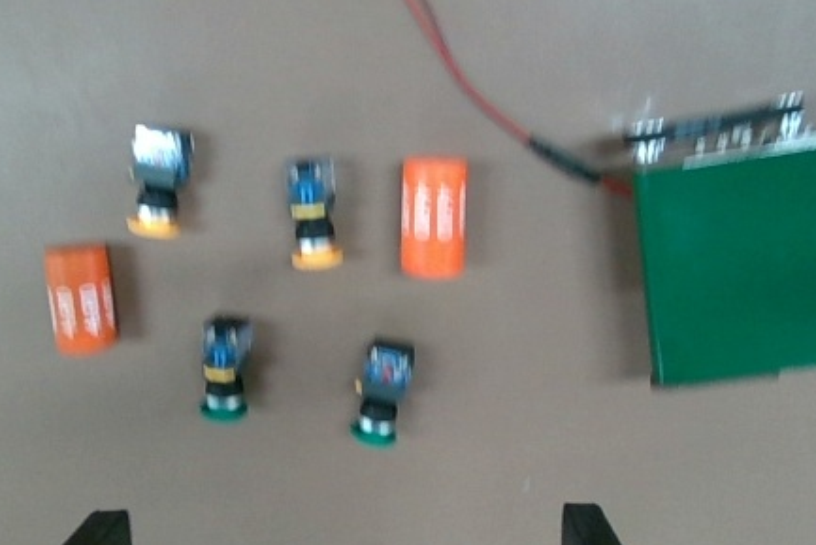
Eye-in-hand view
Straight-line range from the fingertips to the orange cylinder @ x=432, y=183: 36 centimetres.
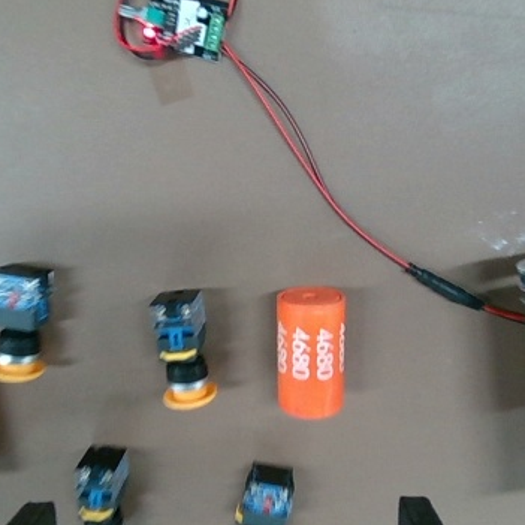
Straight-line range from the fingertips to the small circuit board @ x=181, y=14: 30 centimetres.
